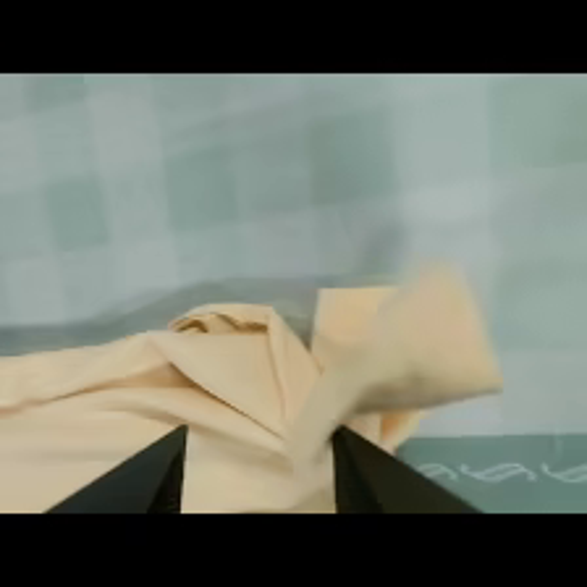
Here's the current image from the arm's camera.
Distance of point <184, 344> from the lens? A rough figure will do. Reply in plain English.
Looks like 305 mm.
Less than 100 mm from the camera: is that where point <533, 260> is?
No.
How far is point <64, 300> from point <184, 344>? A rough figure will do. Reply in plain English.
Estimated: 118 mm.
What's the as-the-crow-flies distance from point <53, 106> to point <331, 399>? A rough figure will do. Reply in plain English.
Approximately 235 mm.
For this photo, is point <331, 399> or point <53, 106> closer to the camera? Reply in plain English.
Point <331, 399>, it seems.
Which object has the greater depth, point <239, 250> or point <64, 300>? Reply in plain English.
Point <64, 300> is further away.
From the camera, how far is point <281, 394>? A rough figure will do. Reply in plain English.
Roughly 303 mm from the viewpoint.
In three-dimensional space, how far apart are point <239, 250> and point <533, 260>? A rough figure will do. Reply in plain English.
147 mm
